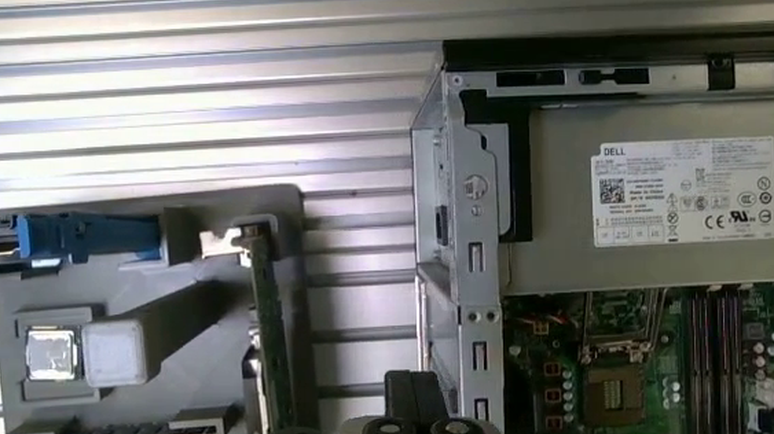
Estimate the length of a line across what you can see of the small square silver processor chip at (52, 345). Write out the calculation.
True span: about 3.4 cm
Endpoints: (52, 328), (52, 379)
Apparent span = 379 - 328 = 51 px
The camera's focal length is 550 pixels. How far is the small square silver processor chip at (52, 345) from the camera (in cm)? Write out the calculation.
Depth = focal length * true span / apparent span = 550 * 3.4 / 51 = 36.7 cm
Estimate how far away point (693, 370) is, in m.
0.363
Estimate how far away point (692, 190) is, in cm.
22.2
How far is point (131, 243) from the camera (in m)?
0.301
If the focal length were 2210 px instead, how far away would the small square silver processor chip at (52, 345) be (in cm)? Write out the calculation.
Depth = focal length * true span / apparent span = 2210 * 3.4 / 51 = 147.3 cm
